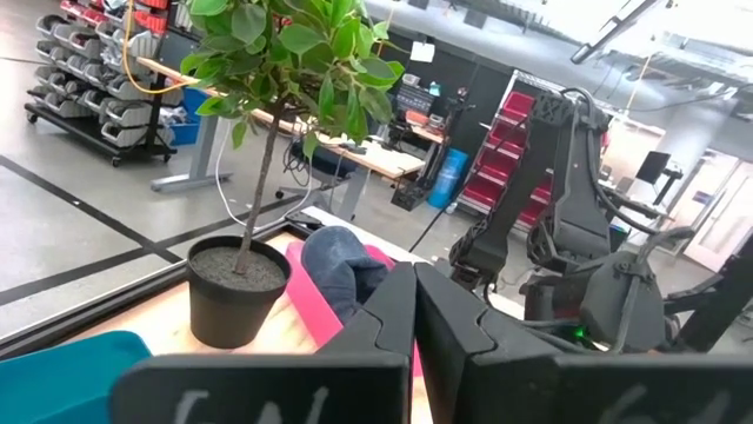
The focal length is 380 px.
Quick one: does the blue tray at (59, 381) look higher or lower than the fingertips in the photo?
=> lower
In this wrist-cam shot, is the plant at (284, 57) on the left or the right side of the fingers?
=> left
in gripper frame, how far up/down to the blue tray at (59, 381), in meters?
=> 0.185 meters down
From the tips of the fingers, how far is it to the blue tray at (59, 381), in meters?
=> 0.371 meters
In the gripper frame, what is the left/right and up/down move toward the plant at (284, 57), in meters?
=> 0.091 meters left, 0.072 meters up
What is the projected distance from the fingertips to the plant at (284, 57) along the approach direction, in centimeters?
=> 24.6 centimeters
